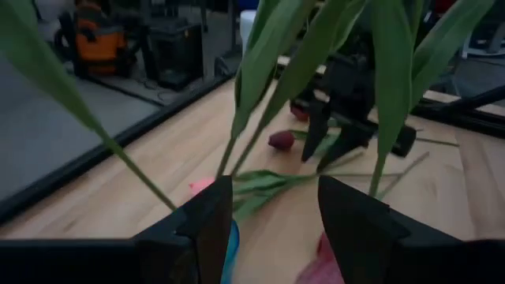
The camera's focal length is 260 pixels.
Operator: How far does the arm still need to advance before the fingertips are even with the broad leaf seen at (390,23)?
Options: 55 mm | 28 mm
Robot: 28 mm
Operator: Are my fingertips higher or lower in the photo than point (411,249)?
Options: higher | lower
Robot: higher
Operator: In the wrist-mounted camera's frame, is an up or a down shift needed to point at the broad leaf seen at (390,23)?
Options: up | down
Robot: up
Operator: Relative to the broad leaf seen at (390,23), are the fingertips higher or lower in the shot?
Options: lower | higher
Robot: lower
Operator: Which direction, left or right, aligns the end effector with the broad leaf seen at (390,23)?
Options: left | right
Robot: right
